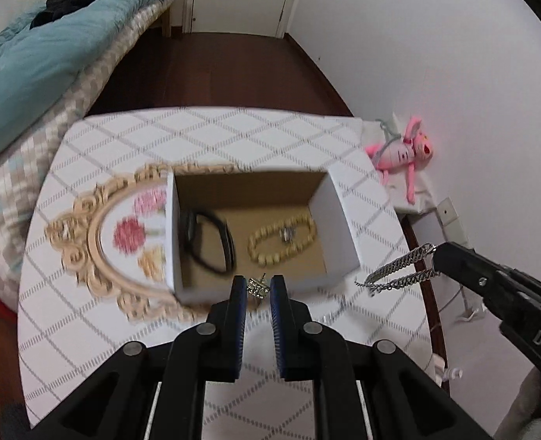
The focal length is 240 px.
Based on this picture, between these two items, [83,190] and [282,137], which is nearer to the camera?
[83,190]

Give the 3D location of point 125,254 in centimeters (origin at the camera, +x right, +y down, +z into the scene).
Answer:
(-16.4, 3.9, 23.6)

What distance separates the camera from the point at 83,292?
19.9 cm

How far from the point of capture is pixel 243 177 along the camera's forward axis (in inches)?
9.87

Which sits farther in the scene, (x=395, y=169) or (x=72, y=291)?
(x=395, y=169)

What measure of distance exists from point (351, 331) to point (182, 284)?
201mm

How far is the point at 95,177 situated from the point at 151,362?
31.3 centimetres

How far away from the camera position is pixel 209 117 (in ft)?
1.22

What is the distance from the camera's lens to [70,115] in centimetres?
32.7

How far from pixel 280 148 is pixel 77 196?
0.32 m

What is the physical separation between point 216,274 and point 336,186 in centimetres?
16.3

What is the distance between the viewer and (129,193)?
0.27 metres

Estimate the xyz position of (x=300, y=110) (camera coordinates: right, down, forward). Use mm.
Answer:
(169, -598, 1211)

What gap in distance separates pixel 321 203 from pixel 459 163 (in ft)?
2.21

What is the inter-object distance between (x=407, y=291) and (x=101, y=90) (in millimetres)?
792

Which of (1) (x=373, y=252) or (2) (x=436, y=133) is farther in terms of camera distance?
(2) (x=436, y=133)

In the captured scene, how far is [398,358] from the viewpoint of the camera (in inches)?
2.35

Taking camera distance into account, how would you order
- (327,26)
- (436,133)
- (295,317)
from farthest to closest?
(327,26), (436,133), (295,317)

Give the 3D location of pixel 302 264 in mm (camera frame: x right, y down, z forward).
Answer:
(38, 53, 280)

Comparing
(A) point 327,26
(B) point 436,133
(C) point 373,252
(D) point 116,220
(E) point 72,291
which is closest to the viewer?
(E) point 72,291

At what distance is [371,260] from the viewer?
0.31 metres

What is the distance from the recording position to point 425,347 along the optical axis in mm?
260

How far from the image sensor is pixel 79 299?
19.4cm
